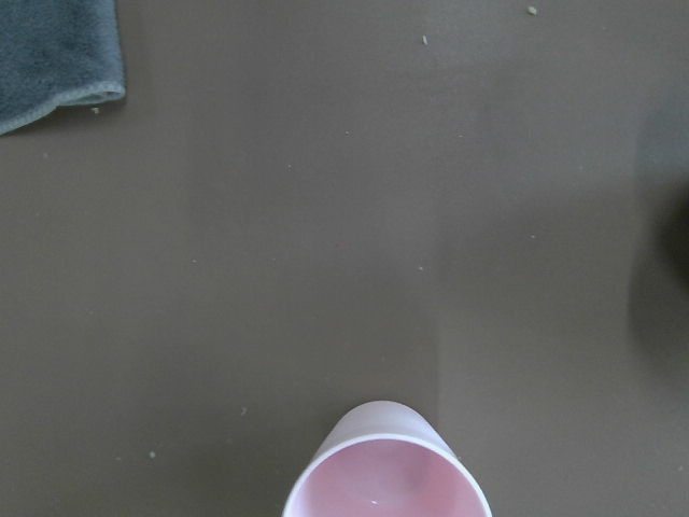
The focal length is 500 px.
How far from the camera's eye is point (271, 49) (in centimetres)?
26.5

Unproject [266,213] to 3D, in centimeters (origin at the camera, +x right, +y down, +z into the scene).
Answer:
(-4.2, -2.3, 26.4)

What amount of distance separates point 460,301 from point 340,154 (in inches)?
3.88

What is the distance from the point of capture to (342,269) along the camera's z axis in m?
0.261

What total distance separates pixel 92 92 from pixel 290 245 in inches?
5.01

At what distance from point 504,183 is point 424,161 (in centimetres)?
4.2

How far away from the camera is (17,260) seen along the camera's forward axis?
0.271 metres

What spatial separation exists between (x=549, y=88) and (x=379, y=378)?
17.3 cm

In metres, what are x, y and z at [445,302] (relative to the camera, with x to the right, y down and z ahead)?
(0.051, 0.023, 0.257)

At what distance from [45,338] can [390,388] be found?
18.8 centimetres

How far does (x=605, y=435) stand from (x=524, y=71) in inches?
7.50

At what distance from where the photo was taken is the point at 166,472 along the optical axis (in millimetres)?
265

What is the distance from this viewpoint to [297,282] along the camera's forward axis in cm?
26.2

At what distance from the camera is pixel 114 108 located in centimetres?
27.0

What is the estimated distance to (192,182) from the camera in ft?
0.874

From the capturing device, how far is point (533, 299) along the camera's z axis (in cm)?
25.5

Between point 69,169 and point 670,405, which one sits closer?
point 670,405

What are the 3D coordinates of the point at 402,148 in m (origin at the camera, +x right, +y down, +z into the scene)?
(0.029, -0.057, 0.260)

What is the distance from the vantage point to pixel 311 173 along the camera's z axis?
10.33 inches
